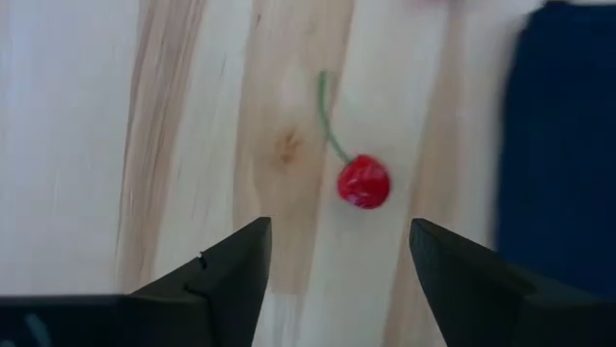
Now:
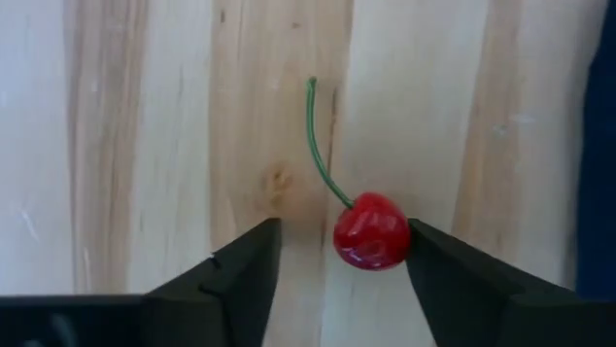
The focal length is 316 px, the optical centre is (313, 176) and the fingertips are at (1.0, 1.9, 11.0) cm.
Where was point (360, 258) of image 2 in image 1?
[355, 199]
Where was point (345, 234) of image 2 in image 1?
[345, 182]
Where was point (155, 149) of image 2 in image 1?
[197, 113]
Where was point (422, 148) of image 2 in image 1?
[394, 128]
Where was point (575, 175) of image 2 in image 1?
[497, 161]
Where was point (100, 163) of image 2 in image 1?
[152, 122]
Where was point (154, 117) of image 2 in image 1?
[198, 89]
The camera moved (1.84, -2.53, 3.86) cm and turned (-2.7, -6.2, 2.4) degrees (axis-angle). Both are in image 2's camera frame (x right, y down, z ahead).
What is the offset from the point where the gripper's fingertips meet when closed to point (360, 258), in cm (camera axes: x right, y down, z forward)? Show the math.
Match in image 1: (355, 199)
Lens distortion: small
Without the rotation = (355, 199) rotated by (2.7, 6.2, -2.4) degrees = (391, 182)
Shift in y = 182 - 258 = -76 px
Pixels from centre = 182 - 176 = 6 px
Depth = (focal length × move down - pixels from centre × move ahead) / shift = (316 × (-2.53) - 6 × 3.86) / (-76) = (-799.48 - 23.16) / (-76) = -822.64 / (-76) = 10.8 cm
Right of the camera = (x - centre x) × depth / focal length = (360 - 313) × 10.8 / 316 = 1.6 cm
Down from the camera = (y - centre y) × depth / focal length = (258 - 176) × 10.8 / 316 = 2.8 cm
Offset = (right, down, depth) - fingertips = (1.6, 2.8, 10.8) - (1.0, 1.9, 11.0) = (0.6, 0.9, -0.2) cm
Between the fingers? yes
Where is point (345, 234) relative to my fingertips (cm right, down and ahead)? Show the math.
Match in image 1: (345, 182)
Lens distortion: small
Without the rotation = (345, 182) rotated by (2.7, 6.2, -2.4) degrees = (380, 165)
Shift in y = 165 - 234 = -69 px
Pixels from centre = 165 - 176 = -11 px
Depth = (focal length × move down - pixels from centre × move ahead) / shift = (316 × (-2.53) - (-11) × 3.86) / (-69) = (-799.48 - (-42.46)) / (-69) = -757.02 / (-69) = 11.0 cm
Right of the camera = (x - centre x) × depth / focal length = (345 - 313) × 11.0 / 316 = 1.1 cm
Down from the camera = (y - centre y) × depth / focal length = (234 - 176) × 11.0 / 316 = 2.0 cm
Offset = (right, down, depth) - fingertips = (1.1, 2.0, 11.0) - (1.0, 1.9, 11.0) = (0.1, 0.1, 0.0) cm
Between the fingers? yes
